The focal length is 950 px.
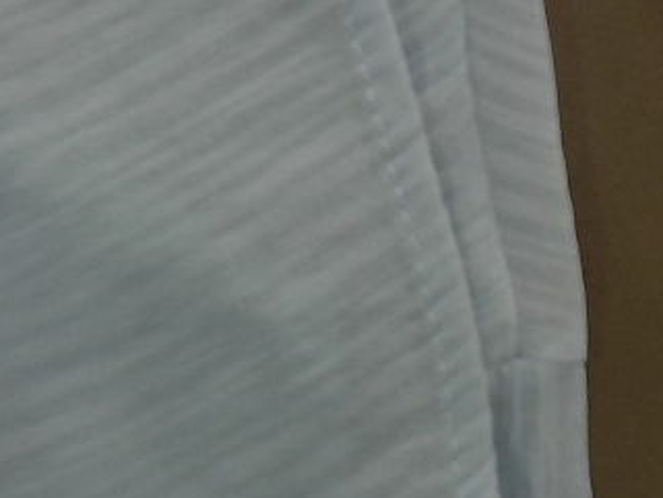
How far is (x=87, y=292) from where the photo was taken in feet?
0.462

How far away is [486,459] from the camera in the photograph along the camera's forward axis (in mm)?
142

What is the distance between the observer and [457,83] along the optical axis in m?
0.139

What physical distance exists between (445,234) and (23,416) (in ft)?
0.220

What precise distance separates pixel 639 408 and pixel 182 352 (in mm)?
68

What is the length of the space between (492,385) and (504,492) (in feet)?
0.052

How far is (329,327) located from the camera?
14.1 cm

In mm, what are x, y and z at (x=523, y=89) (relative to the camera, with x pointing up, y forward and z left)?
(24, 139, -28)

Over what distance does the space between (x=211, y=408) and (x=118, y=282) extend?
0.90 inches

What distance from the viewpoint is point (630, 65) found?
0.140m

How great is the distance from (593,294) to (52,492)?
8.5 cm

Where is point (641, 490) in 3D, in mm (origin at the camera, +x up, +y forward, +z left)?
(-36, 144, -46)

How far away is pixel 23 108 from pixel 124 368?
0.041 metres

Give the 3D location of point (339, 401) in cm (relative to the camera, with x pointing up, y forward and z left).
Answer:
(-2.2, 14.1, -0.1)

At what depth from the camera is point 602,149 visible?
0.463 ft

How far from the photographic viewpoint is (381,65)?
139 millimetres

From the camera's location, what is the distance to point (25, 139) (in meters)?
0.141

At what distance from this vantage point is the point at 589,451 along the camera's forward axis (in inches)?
5.66
